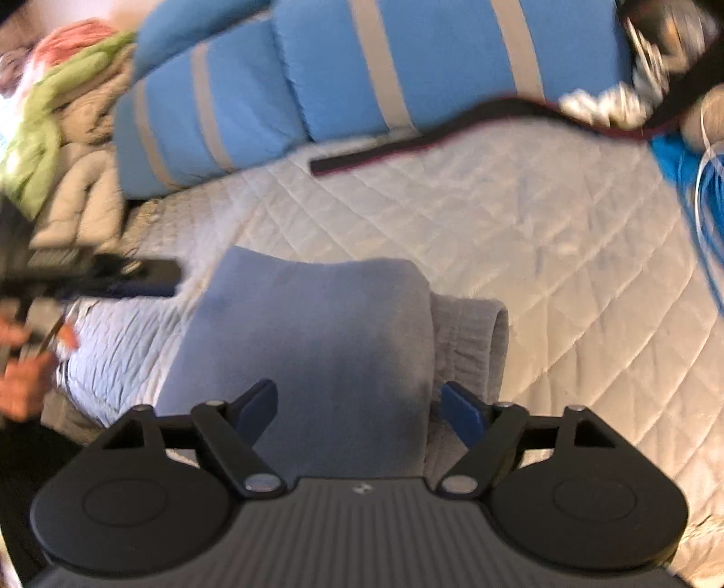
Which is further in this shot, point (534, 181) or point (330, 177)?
point (330, 177)

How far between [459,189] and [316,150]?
0.317 metres

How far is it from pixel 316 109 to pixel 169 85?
386 mm

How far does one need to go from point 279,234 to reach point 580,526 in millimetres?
466

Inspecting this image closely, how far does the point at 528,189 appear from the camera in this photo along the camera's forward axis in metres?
0.324

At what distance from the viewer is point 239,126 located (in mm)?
582

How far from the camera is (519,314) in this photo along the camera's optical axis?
9.72 inches

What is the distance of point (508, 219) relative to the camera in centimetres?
31.2

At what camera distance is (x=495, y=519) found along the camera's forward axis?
43 millimetres

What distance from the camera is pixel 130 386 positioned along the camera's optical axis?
37.4cm

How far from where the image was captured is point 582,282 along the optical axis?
0.785 feet

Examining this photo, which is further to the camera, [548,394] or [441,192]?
[441,192]

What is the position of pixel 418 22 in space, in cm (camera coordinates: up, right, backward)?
(42.7, 8.8, -36.7)

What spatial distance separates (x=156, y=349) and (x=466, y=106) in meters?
0.568

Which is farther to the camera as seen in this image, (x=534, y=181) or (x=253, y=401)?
(x=534, y=181)

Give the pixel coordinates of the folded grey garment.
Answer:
[317, 339]

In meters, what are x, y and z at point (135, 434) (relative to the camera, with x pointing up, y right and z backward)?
(-0.034, -0.060, -0.070)

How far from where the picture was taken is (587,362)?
20.1 cm
